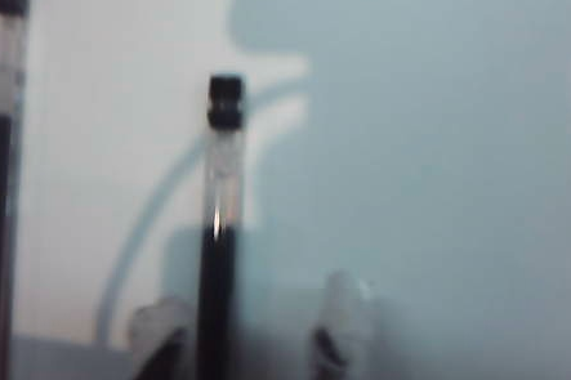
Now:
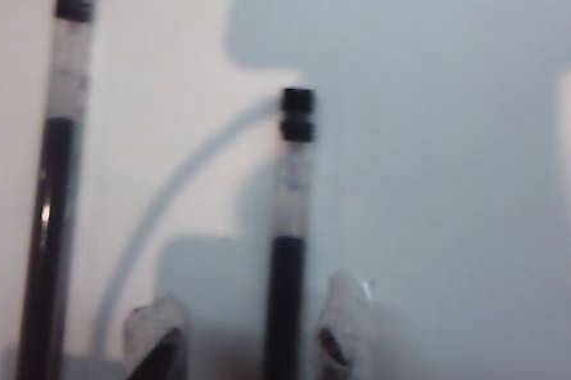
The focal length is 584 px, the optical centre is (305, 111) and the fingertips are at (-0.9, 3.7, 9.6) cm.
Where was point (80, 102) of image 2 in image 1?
[16, 98]
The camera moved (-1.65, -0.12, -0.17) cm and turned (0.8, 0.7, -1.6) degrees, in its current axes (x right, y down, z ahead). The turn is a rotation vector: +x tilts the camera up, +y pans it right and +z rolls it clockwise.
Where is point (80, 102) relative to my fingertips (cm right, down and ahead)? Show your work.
Match in image 1: (16, 98)
Lens distortion: small
Without the rotation = (16, 98) rotated by (-0.8, -0.7, 1.6) degrees = (8, 98)
Disparity in x = 8 − 80 = -72 px
Pixels from centre = 8 − 305 = -297 px
Depth = (focal length × move right − pixels from centre × move ahead) ÷ disparity = (584 × (-1.65) − (-297) × (-0.17)) ÷ (-72) = (-963.6 − 50.49) ÷ (-72) = -1014.09 ÷ (-72) = 14.1 cm
Right of the camera = (x − centre x) × depth ÷ focal length = (80 − 305) × 14.1 ÷ 584 = -5.4 cm
Down from the camera = (y − centre y) × depth ÷ focal length = (102 − 111) × 14.1 ÷ 584 = -0.2 cm
Offset = (right, down, depth) − fingertips = (-5.4, -0.2, 14.1) − (-0.9, 3.7, 9.6) = (-4.5, -3.9, 4.5) cm
Between the fingers? no
